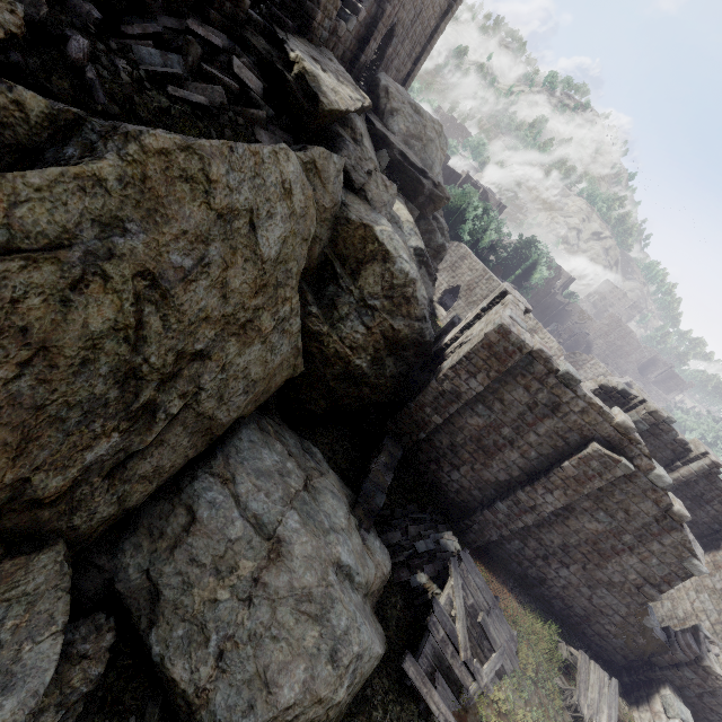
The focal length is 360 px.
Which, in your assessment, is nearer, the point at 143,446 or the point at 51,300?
the point at 51,300

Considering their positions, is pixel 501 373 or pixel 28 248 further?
pixel 501 373

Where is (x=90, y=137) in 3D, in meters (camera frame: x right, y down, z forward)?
(-3.64, -3.02, 4.86)

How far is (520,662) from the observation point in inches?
478

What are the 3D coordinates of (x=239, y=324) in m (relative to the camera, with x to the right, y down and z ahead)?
(-2.62, -0.79, 7.80)

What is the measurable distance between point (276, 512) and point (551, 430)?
30.6 ft

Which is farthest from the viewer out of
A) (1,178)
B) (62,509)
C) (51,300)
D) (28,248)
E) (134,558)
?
(134,558)

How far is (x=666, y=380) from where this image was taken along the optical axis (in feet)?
259

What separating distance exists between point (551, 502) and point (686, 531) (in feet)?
14.4

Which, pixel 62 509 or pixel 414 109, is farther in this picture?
pixel 414 109

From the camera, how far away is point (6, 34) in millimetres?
4180

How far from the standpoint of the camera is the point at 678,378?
77625 mm

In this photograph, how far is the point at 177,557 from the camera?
7.19 m

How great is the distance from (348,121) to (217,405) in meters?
11.7

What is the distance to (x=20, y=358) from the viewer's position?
4.56 meters

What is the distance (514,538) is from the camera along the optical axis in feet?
47.4

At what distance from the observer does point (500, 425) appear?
12.8 m

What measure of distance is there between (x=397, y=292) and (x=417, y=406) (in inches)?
170

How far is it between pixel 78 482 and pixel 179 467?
2093 mm

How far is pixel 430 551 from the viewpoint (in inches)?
480

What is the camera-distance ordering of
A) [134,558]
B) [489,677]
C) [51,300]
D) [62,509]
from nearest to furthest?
[51,300], [62,509], [134,558], [489,677]

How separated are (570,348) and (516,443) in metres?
72.3

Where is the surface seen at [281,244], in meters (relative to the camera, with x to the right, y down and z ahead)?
(-1.77, -2.61, 8.05)
